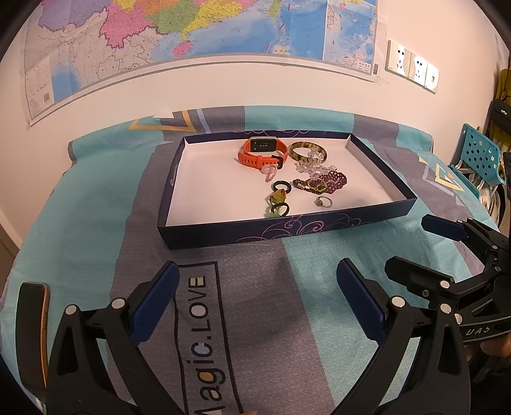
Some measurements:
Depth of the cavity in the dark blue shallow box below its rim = 2.9 cm
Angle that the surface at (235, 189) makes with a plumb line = 90°
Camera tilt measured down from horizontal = 45°
